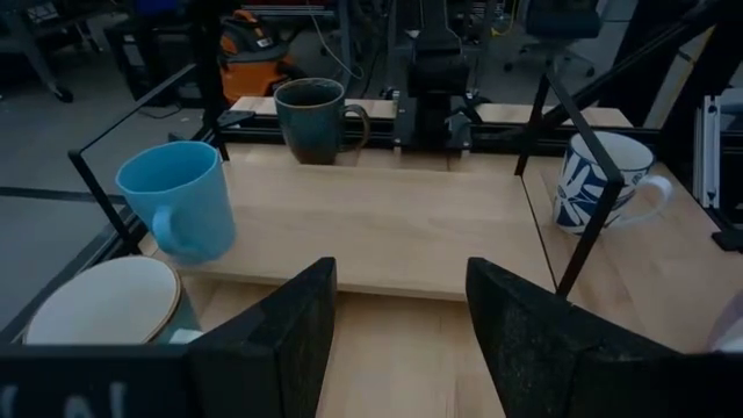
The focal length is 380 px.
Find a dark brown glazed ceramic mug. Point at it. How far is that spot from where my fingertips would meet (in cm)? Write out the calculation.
Where the fingertips would meet: pixel (409, 279), depth ≈ 11.0 cm
Dark brown glazed ceramic mug: pixel (315, 116), depth ≈ 50.7 cm
Forward = object depth − fingertip depth = 50.7 − 11.0 = 39.7 cm
Right of the fingertips ≈ -9.0 cm
Down from the fingertips ≈ -14.9 cm
Distance = √(forward² + right² + down²) = √(39.7² + (-9.0)² + (-14.9)²) = 43.3 cm
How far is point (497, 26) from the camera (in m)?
3.59
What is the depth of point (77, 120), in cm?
264.3
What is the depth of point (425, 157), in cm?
59.3
